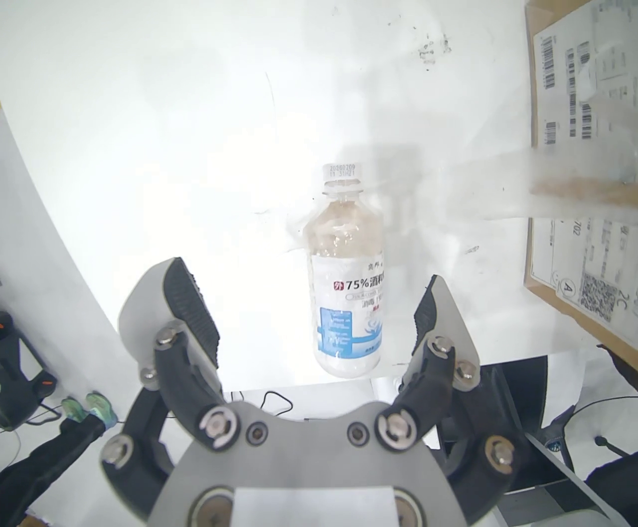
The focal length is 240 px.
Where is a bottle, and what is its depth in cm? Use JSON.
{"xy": [344, 238], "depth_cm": 17.3}
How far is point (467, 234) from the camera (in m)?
0.22
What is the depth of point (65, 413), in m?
1.37
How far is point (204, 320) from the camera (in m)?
0.10
